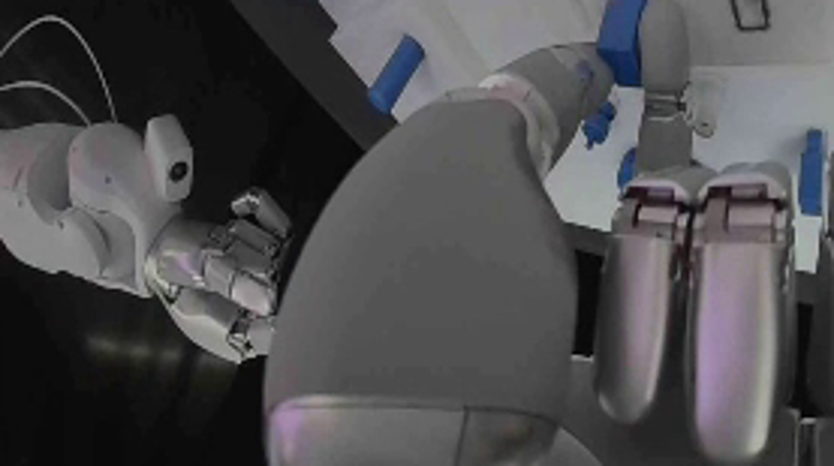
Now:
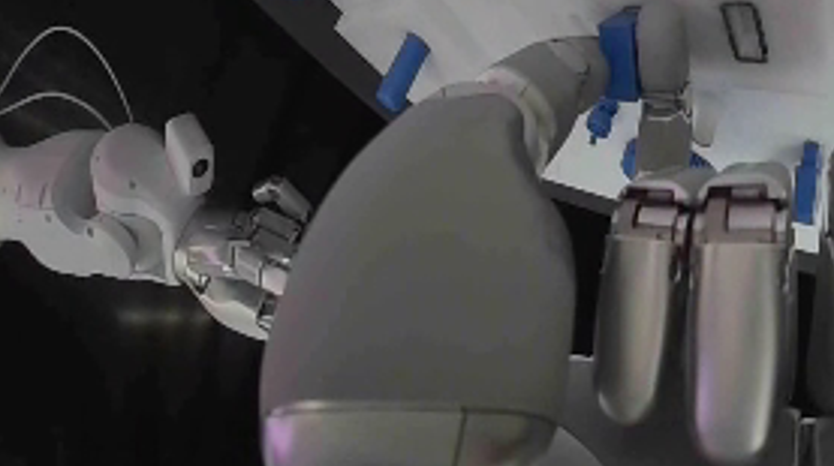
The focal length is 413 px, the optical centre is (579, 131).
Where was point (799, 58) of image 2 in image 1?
[801, 18]
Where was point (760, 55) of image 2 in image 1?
[762, 21]
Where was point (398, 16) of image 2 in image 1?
[395, 18]
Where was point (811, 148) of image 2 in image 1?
[813, 136]
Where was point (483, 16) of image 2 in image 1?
[481, 14]
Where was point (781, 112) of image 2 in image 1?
[782, 96]
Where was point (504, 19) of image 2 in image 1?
[502, 16]
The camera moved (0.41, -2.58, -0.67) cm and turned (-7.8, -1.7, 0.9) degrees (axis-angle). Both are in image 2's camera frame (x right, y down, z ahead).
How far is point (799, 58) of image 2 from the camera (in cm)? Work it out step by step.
Match in image 1: (801, 18)
Lens distortion: too large to triangulate
Estimated depth ≈ 11.3 cm
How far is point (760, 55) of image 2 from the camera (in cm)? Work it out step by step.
Match in image 1: (762, 21)
Lens distortion: too large to triangulate
Estimated depth ≈ 12.1 cm
